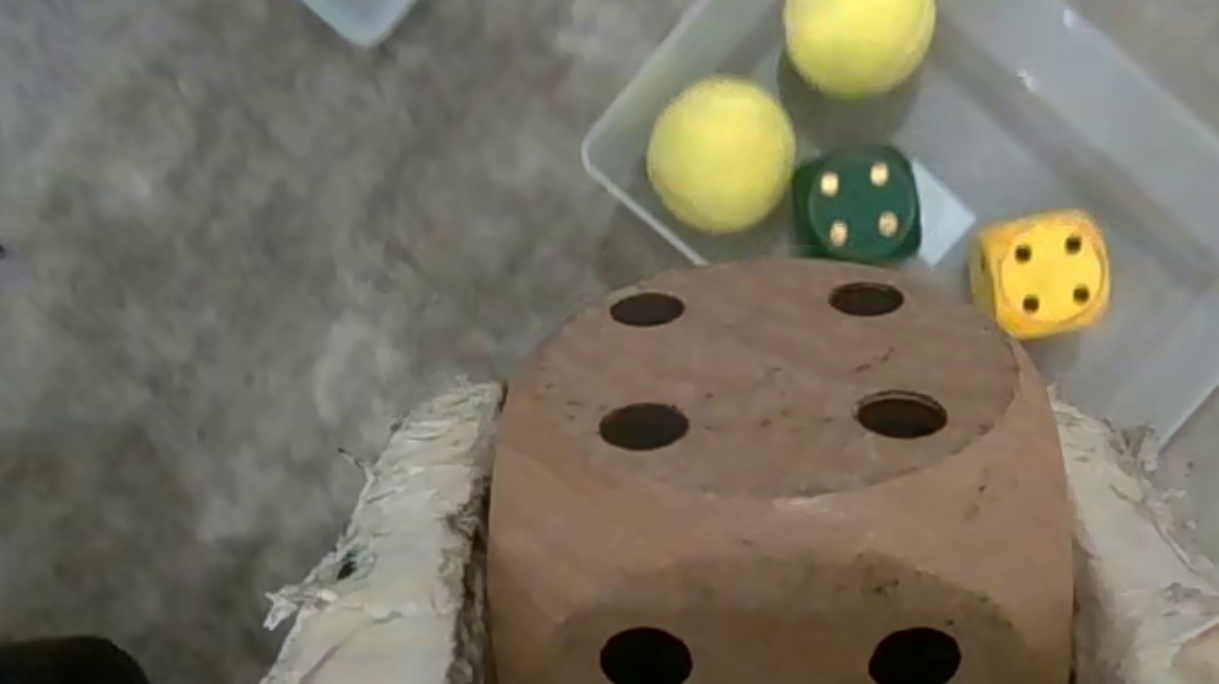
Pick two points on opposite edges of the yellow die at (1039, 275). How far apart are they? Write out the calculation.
Actual size ≈ 5.1 cm
Endpoints: (1029, 216), (1050, 335)
Size in pixels = √((1050 - 1029)² + (335 - 216)²) = 121 px
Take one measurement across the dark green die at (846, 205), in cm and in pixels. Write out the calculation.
Actual size ≈ 5.3 cm
Endpoints: (791, 205), (917, 205)
Size in pixels = 917 - 791 = 126 px
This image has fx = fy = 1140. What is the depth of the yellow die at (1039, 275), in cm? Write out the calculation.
Distance from the camera = focal length × actual size / size in pixels = 1140 × 5.1 / 121 = 48.0 cm
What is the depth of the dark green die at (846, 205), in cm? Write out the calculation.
Distance from the camera = focal length × actual size / size in pixels = 1140 × 5.3 / 126 = 48.0 cm
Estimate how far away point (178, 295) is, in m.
0.56
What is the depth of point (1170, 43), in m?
0.52
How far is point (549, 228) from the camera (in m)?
0.55
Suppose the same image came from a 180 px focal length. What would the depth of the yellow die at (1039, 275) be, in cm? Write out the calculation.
Distance from the camera = focal length × actual size / size in pixels = 180 × 5.1 / 121 = 7.6 cm
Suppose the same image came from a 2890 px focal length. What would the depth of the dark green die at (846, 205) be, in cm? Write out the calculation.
Distance from the camera = focal length × actual size / size in pixels = 2890 × 5.3 / 126 = 121.6 cm
